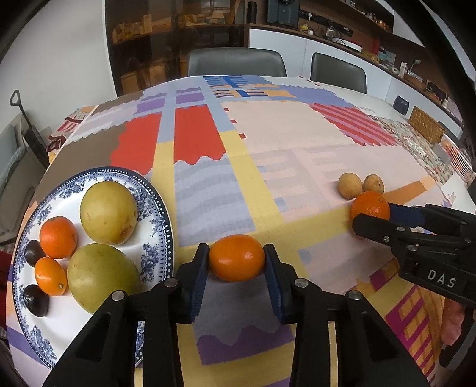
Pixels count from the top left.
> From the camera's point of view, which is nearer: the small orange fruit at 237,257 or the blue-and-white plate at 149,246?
Pretty sure it's the small orange fruit.
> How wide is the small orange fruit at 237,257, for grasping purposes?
I'd say 0.033 metres.
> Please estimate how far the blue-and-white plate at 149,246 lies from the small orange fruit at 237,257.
About 0.066 metres, straight-line.
